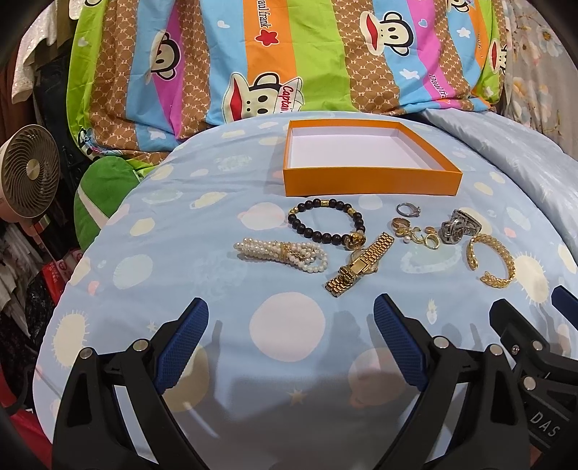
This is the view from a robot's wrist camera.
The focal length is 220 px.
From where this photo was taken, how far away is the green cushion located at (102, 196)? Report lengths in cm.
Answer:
40.6 cm.
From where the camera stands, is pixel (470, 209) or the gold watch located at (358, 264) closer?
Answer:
The gold watch located at (358, 264).
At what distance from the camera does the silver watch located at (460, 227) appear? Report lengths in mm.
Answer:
159 mm.
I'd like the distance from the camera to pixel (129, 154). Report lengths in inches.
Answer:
18.3 in.
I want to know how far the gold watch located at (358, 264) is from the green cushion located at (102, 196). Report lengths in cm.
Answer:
59.2 cm.
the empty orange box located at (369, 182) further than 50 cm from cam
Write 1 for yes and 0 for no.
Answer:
0
